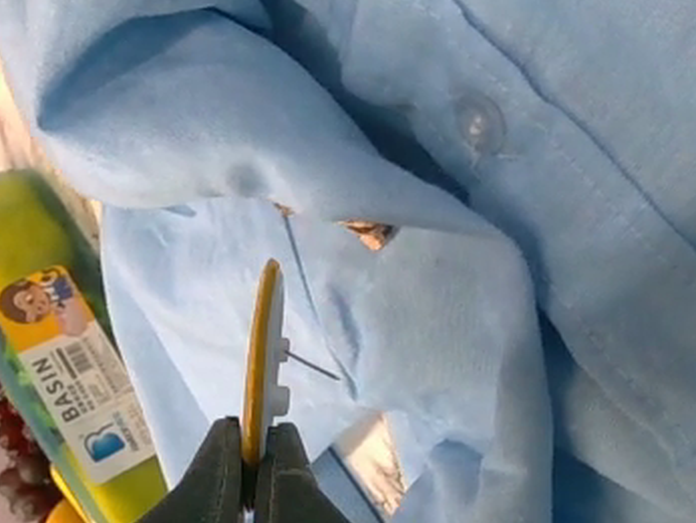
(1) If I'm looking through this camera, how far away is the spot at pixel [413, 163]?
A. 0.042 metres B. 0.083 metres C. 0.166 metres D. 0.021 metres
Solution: C. 0.166 metres
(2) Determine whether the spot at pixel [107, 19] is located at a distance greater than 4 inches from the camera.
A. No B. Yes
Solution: B. Yes
